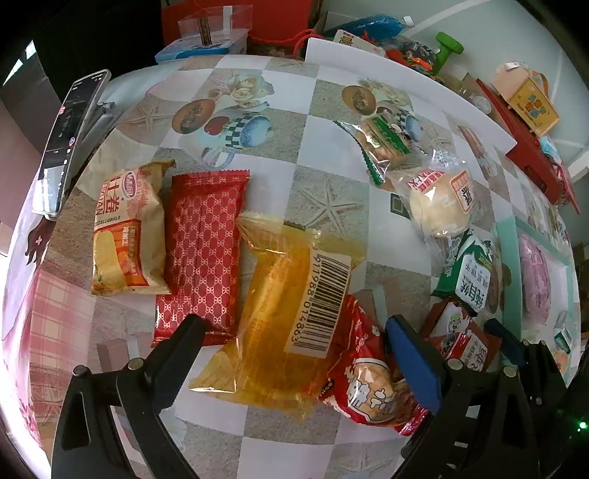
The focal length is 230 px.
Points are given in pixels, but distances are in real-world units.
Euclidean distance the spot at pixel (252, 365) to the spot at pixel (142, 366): 48 millimetres.
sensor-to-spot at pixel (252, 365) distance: 90 millimetres.
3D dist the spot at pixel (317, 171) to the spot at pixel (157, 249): 125 millimetres.
